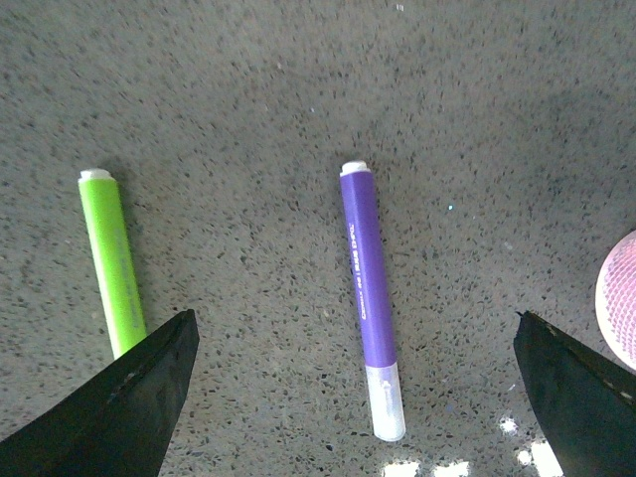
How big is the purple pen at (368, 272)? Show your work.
Actual span ≈ 13.2 cm
Endpoints: (354, 161), (391, 440)
Span in the image = √((391 - 354)² + (440 - 161)²) = 281 px
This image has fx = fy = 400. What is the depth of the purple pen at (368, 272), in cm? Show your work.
Depth = focal length · actual span / span in the image = 400 · 13.2 / 281 = 18.8 cm
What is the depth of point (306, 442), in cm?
19.1
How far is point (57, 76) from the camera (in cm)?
19.0
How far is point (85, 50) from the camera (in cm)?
19.2
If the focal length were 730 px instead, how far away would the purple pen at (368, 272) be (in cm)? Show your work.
Depth = focal length · actual span / span in the image = 730 · 13.2 / 281 = 34.3 cm
